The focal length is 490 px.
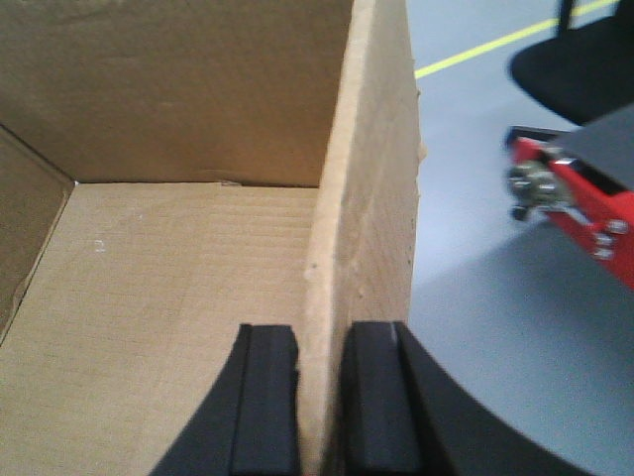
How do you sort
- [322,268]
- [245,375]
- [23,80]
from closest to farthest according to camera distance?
1. [245,375]
2. [322,268]
3. [23,80]

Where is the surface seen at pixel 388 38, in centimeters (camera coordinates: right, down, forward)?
(2.3, -5.9, 15.8)

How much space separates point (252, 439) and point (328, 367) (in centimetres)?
2.2

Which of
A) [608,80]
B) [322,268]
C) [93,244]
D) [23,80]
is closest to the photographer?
[322,268]

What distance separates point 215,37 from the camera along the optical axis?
0.23 meters

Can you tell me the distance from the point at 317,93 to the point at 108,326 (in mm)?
210

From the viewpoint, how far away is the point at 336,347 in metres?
0.10

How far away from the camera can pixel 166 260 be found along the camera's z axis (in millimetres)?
348

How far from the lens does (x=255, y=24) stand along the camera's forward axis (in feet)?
0.75

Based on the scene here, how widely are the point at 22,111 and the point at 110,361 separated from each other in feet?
0.59

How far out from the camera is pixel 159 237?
36.2 centimetres

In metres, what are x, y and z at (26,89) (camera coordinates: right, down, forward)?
(-0.185, -0.084, 0.316)

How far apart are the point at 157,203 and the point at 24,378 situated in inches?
5.87

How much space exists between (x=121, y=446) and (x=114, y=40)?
233mm

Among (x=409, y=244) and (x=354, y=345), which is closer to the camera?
(x=354, y=345)

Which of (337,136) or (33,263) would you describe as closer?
(337,136)

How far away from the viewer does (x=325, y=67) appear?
247 mm

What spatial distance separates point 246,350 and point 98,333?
0.914 feet

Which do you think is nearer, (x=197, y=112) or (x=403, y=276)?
(x=403, y=276)

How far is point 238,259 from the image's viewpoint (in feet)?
1.12

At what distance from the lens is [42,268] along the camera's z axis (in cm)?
37.5

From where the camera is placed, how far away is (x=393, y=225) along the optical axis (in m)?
0.17

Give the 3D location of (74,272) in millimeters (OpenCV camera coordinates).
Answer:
(-180, 38, 368)
